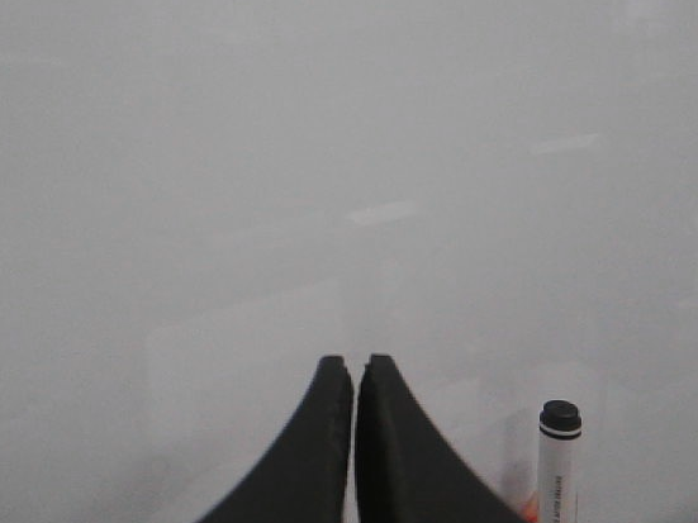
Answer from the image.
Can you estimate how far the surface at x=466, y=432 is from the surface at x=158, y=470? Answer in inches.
About 4.4 inches
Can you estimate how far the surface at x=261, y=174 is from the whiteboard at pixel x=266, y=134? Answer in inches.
About 0.5 inches
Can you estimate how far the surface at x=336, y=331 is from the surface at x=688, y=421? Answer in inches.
About 7.7 inches
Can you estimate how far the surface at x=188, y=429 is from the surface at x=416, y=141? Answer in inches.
About 4.6 inches
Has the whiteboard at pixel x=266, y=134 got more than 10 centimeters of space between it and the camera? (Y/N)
Y
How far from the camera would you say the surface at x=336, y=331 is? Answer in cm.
About 21.4 centimeters
